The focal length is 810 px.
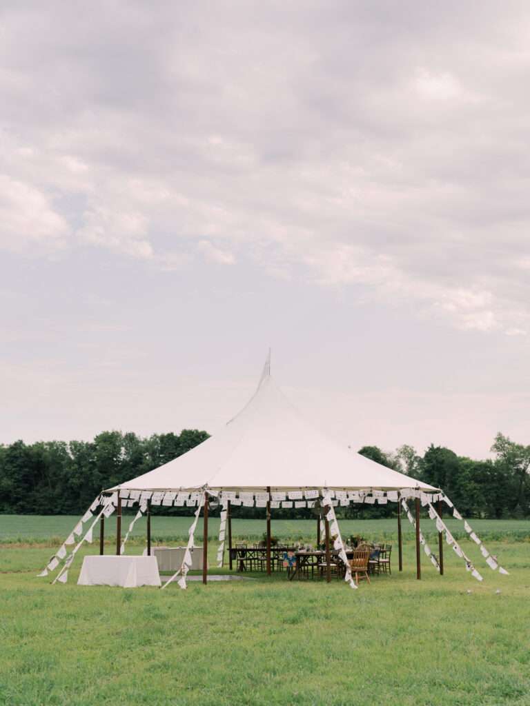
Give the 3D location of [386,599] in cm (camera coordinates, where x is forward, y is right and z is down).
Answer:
(1308, 194, 396)

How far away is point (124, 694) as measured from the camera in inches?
283

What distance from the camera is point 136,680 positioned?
766 cm

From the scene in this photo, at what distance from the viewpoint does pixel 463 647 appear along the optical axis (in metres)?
8.96

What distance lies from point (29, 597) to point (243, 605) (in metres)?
3.73

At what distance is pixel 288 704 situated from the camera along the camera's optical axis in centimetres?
688

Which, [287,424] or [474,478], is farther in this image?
[474,478]

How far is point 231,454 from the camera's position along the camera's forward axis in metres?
17.3

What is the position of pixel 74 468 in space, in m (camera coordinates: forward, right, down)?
(73.44, -17.14, 10.42)

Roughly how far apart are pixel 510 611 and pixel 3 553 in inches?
769

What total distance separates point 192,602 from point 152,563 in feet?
11.1

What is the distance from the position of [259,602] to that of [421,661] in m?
4.65

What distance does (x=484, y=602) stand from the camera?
41.1ft

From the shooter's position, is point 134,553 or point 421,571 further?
point 134,553

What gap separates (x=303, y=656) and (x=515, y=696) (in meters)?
2.28

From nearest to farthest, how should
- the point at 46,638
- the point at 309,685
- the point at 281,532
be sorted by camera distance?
1. the point at 309,685
2. the point at 46,638
3. the point at 281,532

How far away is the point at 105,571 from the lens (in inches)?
617

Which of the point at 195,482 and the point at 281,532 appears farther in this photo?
the point at 281,532

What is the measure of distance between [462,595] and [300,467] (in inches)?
174

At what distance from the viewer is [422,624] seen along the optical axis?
34.0 feet

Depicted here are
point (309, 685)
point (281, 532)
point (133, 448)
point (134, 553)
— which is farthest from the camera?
point (133, 448)

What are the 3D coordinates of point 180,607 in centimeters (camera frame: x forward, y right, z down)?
(1203, -125, 376)

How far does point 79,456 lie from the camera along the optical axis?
76.2m
